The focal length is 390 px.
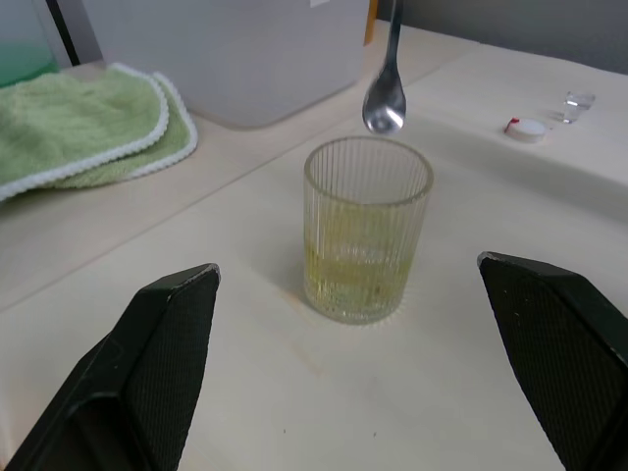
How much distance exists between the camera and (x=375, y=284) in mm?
227

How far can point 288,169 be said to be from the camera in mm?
375

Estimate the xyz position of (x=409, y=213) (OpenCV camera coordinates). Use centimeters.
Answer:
(4.9, -0.9, 19.8)

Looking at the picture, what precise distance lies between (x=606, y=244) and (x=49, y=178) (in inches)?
17.48

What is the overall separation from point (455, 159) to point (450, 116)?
0.332 ft

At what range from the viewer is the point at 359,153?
234 millimetres

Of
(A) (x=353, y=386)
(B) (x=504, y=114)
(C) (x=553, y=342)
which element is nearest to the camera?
(C) (x=553, y=342)

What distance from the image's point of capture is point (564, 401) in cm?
6.9

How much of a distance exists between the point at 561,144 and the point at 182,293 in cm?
46.0

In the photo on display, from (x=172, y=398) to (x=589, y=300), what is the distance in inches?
3.02

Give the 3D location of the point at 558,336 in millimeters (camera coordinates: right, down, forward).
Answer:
(45, 19, 70)

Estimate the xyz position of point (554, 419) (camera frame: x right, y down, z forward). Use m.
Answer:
(0.045, 0.035, 0.071)

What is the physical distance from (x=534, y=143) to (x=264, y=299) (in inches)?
13.55

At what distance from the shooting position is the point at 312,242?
0.224 m

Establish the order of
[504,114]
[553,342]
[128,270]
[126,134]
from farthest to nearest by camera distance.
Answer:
[504,114] → [126,134] → [128,270] → [553,342]

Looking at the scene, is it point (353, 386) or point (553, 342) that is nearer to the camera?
point (553, 342)

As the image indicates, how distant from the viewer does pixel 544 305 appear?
7.5 cm

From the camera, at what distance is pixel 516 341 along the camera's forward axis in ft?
0.277

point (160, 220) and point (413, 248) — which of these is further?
point (160, 220)

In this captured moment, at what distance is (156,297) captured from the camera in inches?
2.88

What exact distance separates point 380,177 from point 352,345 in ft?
0.340

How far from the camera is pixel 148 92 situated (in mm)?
389

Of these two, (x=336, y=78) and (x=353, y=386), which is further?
(x=336, y=78)
